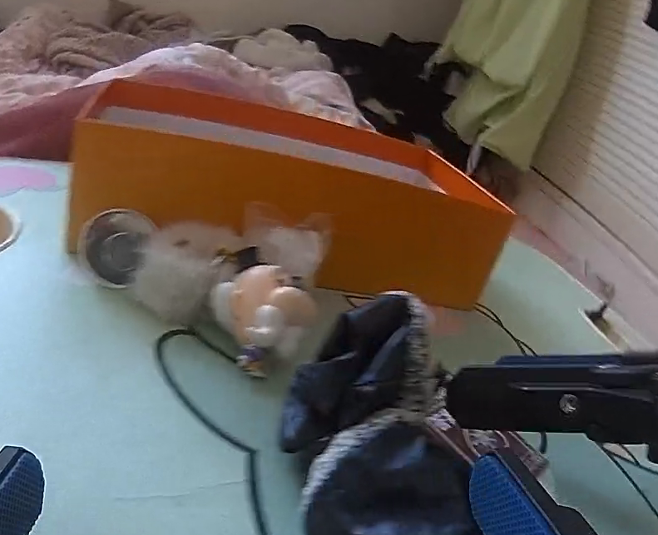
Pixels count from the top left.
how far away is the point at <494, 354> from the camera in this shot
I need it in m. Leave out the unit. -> 0.272
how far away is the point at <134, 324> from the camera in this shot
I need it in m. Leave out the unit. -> 0.193
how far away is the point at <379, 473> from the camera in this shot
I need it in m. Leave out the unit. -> 0.118
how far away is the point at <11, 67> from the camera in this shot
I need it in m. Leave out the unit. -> 0.874
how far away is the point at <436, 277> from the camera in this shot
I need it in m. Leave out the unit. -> 0.289
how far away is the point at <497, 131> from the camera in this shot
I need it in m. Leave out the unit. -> 1.084
